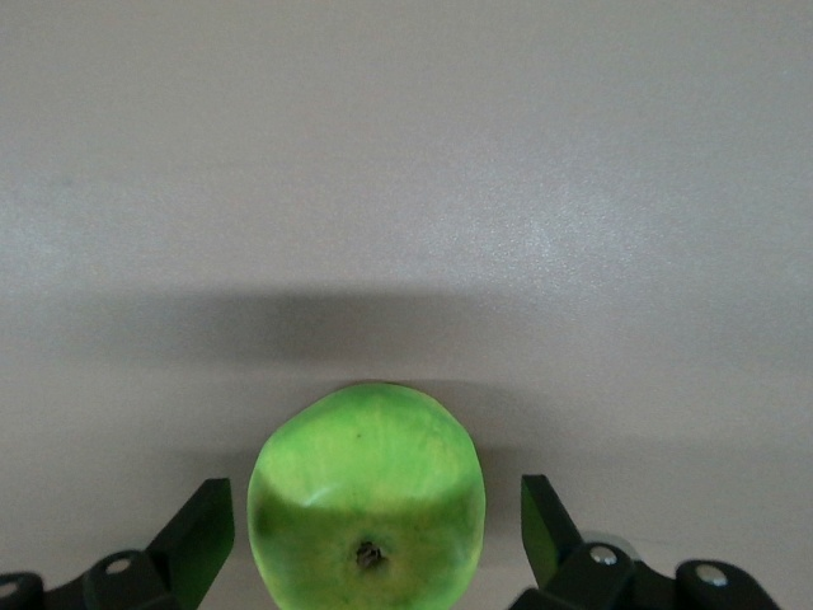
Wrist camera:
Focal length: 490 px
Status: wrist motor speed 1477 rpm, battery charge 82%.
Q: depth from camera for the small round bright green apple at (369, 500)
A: 13.8 centimeters.
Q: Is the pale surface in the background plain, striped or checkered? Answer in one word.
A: Plain
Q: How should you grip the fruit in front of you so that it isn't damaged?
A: Close your jaws gently on both sides of it, using only enough force to hold it without bruising.
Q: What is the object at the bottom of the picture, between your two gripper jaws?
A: It is a green apple.
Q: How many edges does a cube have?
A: 12 edges
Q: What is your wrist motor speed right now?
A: 1477 rpm
